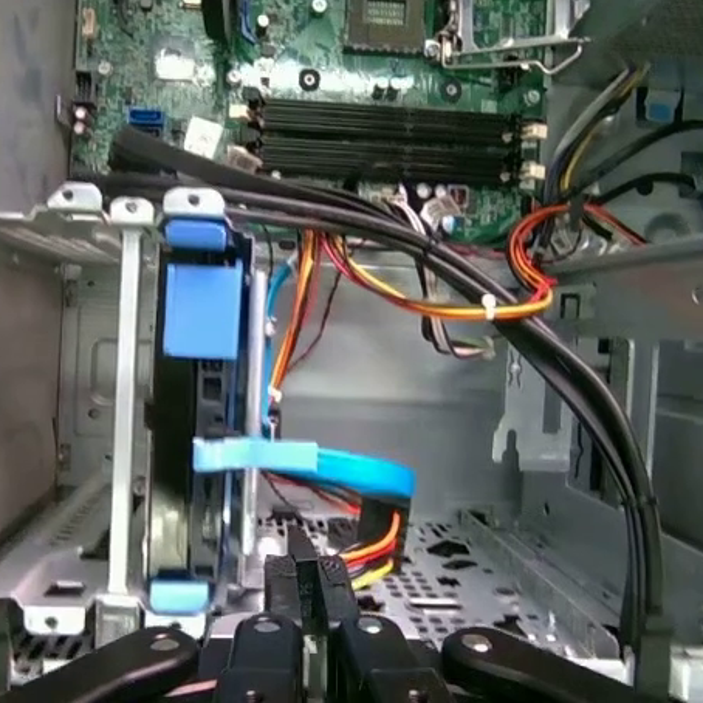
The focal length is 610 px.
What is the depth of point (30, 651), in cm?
17.2
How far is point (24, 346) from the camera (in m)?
0.267
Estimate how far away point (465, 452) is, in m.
0.340
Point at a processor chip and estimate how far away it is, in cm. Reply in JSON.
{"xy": [386, 2], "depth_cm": 31.5}
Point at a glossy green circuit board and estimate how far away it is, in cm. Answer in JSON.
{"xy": [149, 53], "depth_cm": 31.2}
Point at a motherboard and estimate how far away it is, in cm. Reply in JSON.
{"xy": [296, 68], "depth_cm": 31.5}
